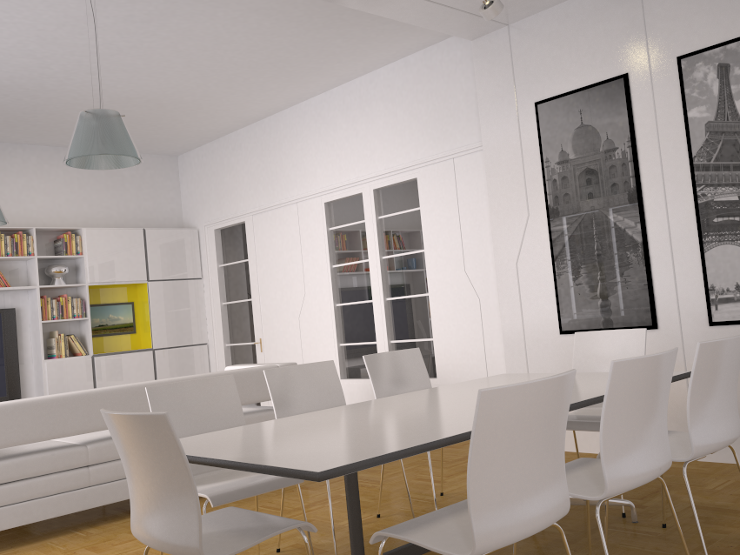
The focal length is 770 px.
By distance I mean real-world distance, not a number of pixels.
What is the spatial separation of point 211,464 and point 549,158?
3939mm

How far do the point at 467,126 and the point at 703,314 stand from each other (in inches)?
102

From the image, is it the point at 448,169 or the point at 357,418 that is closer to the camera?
the point at 357,418

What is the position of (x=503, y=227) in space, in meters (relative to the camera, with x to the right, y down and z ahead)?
(1.07, -0.40, 6.14)

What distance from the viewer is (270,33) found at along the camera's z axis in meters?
6.23

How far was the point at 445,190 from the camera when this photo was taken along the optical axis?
6.79 metres

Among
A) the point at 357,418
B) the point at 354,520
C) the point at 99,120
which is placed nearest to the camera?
the point at 354,520

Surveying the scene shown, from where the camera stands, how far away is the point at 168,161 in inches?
401

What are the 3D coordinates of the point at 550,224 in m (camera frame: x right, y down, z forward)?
(1.36, -0.40, 5.80)

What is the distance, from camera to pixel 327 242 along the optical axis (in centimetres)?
803

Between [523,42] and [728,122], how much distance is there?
1.78m

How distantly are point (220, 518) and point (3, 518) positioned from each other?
240 centimetres

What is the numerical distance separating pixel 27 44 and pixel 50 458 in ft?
10.7

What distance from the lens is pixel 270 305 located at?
8.82m

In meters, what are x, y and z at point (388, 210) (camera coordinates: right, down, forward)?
(0.18, -0.64, 7.41)

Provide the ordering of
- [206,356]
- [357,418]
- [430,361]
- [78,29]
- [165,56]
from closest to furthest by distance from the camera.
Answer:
[357,418] < [78,29] < [165,56] < [430,361] < [206,356]

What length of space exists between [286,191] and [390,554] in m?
5.83

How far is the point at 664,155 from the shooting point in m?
5.11

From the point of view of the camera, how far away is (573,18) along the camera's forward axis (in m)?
5.58

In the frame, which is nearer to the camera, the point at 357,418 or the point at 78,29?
the point at 357,418

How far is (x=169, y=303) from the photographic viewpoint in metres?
9.56

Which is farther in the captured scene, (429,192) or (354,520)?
(429,192)

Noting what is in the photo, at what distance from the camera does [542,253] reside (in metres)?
5.87
